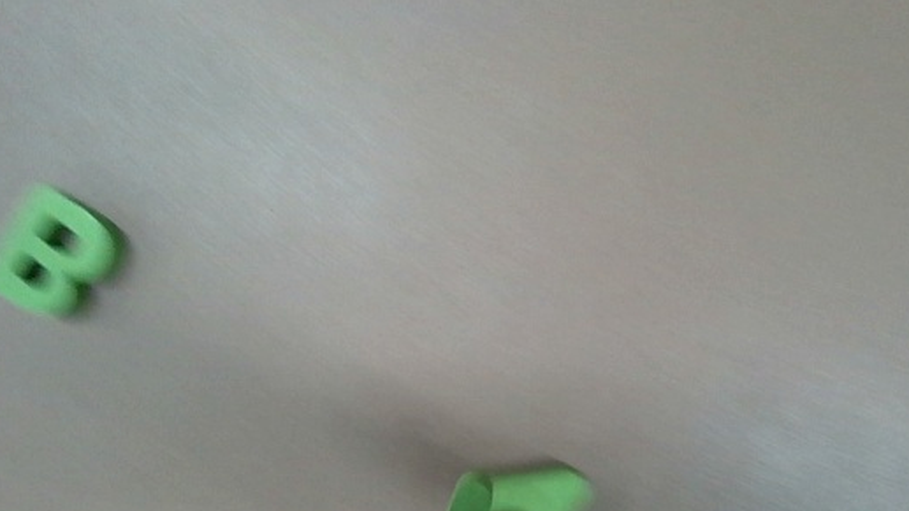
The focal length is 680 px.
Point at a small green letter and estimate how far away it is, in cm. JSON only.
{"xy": [57, 246], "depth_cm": 18.0}
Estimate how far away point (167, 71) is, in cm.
18.3
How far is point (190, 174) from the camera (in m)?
0.185
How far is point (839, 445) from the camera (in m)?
0.195
